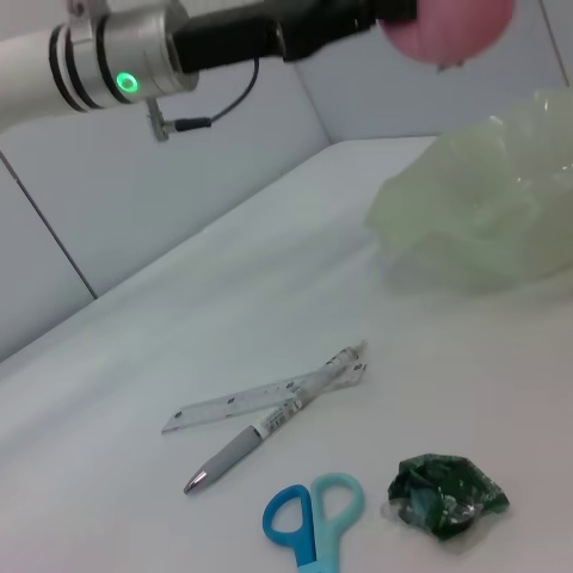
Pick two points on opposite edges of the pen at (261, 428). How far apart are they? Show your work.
Physical size ~ 14.9 cm
Edge pixels: (185, 493), (364, 343)
Size in the image = sqrt((364 - 185)**2 + (493 - 343)**2) = 234 px
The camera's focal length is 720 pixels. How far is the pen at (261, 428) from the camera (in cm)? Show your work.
Depth = focal length * physical size / size in the image = 720 * 14.9 / 234 = 45.8 cm
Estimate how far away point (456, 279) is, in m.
0.486
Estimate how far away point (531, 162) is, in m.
0.538
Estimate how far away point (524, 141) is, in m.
0.544
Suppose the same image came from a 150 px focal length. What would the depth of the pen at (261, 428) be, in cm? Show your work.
Depth = focal length * physical size / size in the image = 150 * 14.9 / 234 = 9.6 cm
